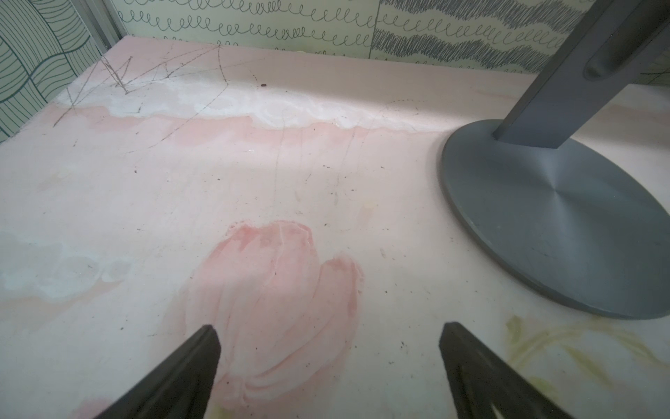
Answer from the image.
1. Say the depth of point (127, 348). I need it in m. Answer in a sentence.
In camera coordinates, point (127, 348) has a depth of 0.129 meters.
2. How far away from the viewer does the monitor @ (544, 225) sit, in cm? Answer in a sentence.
The monitor @ (544, 225) sits 18.9 centimeters from the camera.
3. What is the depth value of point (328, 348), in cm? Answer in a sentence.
Point (328, 348) sits 13.7 centimeters from the camera.
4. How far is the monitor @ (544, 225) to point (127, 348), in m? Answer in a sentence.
In the real scene, the monitor @ (544, 225) and point (127, 348) are separated by 0.295 meters, point to point.
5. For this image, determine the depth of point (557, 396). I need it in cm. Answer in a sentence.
The distance between the lens and point (557, 396) is 13.3 centimeters.
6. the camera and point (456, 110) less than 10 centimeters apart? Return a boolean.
false
